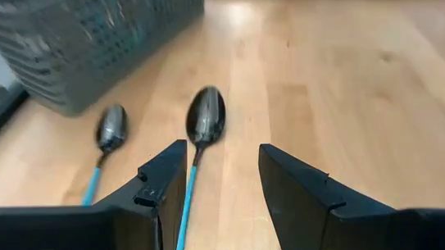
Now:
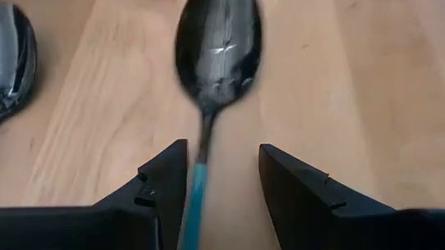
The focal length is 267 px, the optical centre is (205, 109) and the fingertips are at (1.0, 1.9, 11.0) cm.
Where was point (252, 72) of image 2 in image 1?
[219, 130]
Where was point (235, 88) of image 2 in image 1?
[211, 137]
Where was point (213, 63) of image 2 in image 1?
[202, 126]
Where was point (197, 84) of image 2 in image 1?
[194, 134]
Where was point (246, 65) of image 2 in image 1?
[215, 127]
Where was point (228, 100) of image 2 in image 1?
[207, 142]
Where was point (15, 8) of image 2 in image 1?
[121, 106]
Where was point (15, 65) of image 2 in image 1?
[120, 127]
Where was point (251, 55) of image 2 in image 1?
[218, 122]
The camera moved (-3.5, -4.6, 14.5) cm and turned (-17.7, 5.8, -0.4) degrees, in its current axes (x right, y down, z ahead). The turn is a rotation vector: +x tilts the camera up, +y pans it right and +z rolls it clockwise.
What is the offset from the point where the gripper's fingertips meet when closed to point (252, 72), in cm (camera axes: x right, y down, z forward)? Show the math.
In image 1: (219, 130)
Lens distortion: small
Without the rotation = (219, 130) rotated by (17.7, -5.8, 0.4) degrees = (192, 46)
Disparity in x = 192 - 252 = -60 px
Pixels from centre = 192 - 205 = -13 px
Depth = (focal length * move right - pixels from centre * move ahead) / disparity = (267 * (-3.5) - (-13) * 14.5) / (-60) = (-934.5 - (-188.5)) / (-60) = -746 / (-60) = 12.4 cm
Right of the camera = (x - centre x) * depth / focal length = (252 - 205) * 12.4 / 267 = 2.2 cm
Down from the camera = (y - centre y) * depth / focal length = (72 - 109) * 12.4 / 267 = -1.7 cm
From the fingertips = (right, down, depth) - fingertips = (2.2, -1.7, 12.4) - (1.0, 1.9, 11.0) = (1.2, -3.6, 1.4) cm
Between the fingers? no
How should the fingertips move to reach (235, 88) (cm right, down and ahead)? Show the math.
In image 1: (211, 137)
Lens distortion: small
Without the rotation = (211, 137) rotated by (17.7, -5.8, 0.4) degrees = (184, 53)
Disparity in x = 184 - 235 = -51 px
Pixels from centre = 184 - 205 = -21 px
Depth = (focal length * move right - pixels from centre * move ahead) / disparity = (267 * (-3.5) - (-21) * 14.5) / (-51) = (-934.5 - (-304.5)) / (-51) = -630 / (-51) = 12.4 cm
Right of the camera = (x - centre x) * depth / focal length = (235 - 205) * 12.4 / 267 = 1.4 cm
Down from the camera = (y - centre y) * depth / focal length = (88 - 109) * 12.4 / 267 = -1.0 cm
From the fingertips = (right, down, depth) - fingertips = (1.4, -1.0, 12.4) - (1.0, 1.9, 11.0) = (0.4, -2.9, 1.4) cm
Between the fingers? no
